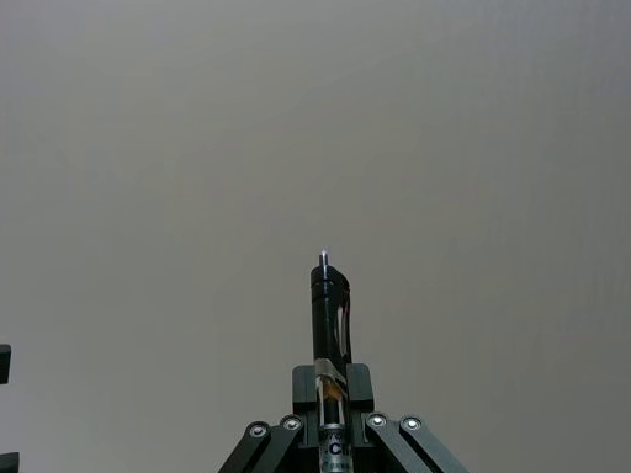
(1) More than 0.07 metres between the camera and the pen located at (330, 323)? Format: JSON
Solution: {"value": true}
